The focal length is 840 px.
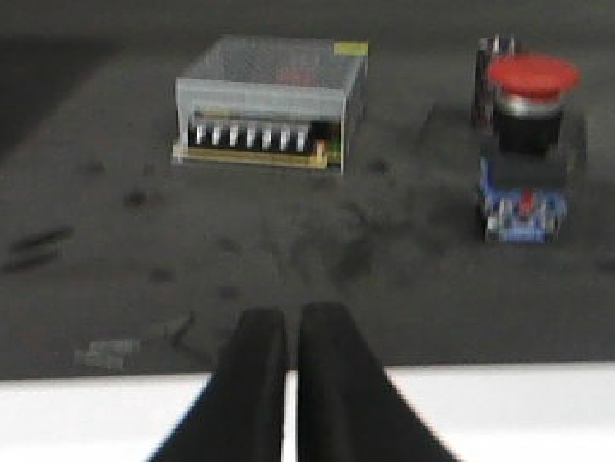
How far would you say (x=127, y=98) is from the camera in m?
0.570

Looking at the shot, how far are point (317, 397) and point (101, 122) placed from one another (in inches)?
18.03

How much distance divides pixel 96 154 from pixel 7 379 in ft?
0.670

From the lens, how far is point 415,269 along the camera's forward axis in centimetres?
36.8

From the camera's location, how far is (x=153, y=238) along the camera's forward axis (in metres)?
0.388

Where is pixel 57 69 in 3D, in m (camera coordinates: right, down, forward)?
(-0.188, -0.122, 0.629)

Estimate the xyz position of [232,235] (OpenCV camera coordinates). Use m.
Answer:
(-0.035, 0.002, 0.392)

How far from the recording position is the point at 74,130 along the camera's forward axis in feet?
1.682

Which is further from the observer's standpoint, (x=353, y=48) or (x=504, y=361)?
(x=353, y=48)

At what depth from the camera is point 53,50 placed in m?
0.681

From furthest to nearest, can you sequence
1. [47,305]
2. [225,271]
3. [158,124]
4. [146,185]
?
1. [158,124]
2. [146,185]
3. [225,271]
4. [47,305]

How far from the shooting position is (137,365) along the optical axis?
0.305m

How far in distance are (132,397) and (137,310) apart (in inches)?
3.35

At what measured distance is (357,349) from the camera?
0.104 metres

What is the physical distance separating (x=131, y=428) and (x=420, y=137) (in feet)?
1.017

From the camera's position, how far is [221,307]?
33.8 centimetres

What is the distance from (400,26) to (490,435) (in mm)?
580

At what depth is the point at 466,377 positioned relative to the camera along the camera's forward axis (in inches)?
10.38

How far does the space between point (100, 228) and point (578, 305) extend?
213mm

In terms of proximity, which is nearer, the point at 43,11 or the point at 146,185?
the point at 146,185

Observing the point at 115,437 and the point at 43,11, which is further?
the point at 43,11

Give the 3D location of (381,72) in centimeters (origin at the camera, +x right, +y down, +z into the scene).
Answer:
(5.6, -12.0, 63.4)

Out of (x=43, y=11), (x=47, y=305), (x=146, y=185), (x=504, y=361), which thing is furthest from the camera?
(x=43, y=11)
